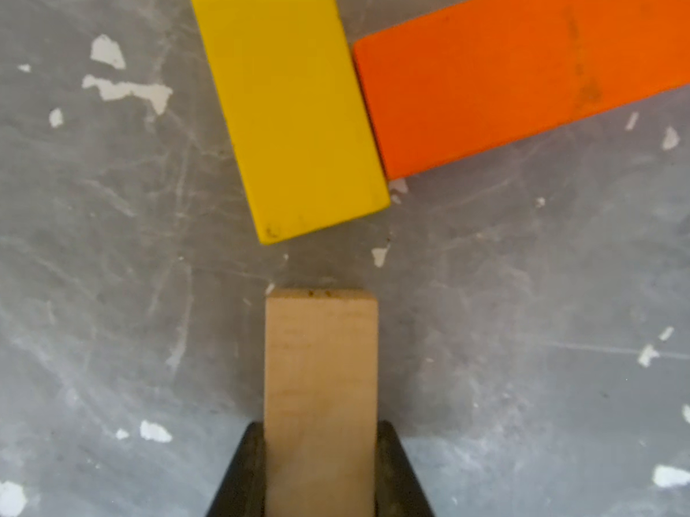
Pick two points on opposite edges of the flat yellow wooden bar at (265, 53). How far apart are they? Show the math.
True size ≈ 2.9 cm
Edge pixels: (210, 69), (344, 31)
Apparent size = √((344 - 210)² + (69 - 31)²) = 139 px
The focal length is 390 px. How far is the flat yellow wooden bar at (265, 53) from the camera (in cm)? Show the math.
Depth = focal length × true size / apparent size = 390 × 2.9 / 139 = 8.1 cm
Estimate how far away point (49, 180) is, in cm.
10.3
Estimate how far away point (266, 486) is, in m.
0.08
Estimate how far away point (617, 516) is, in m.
0.10
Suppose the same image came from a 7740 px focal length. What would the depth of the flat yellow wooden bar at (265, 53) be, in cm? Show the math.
Depth = focal length × true size / apparent size = 7740 × 2.9 / 139 = 161.5 cm
